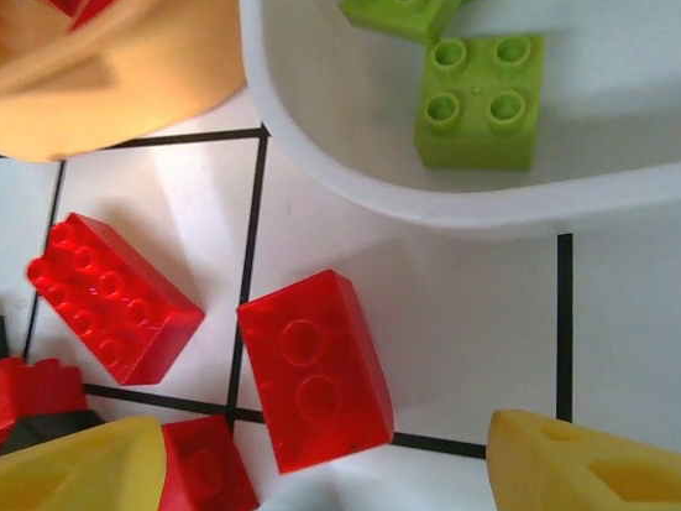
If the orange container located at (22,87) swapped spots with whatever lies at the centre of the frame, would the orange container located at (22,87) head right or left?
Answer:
Right
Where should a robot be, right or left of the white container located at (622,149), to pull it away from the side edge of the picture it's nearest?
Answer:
Left
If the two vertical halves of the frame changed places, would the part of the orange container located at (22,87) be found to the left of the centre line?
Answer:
No
